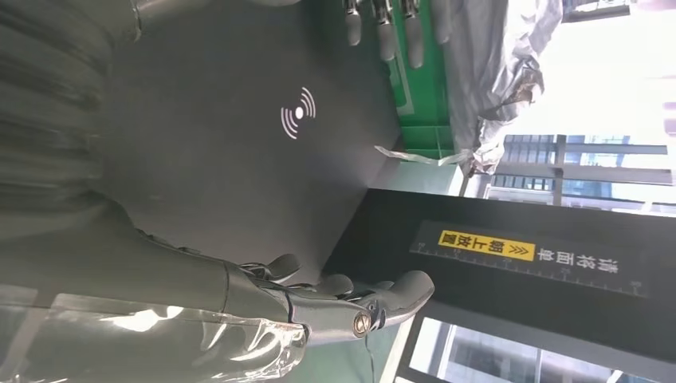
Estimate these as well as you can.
1. In this photo, does the spot at pixel (170, 232) lie less than 0.12 m from the point the shot was taken from?
No
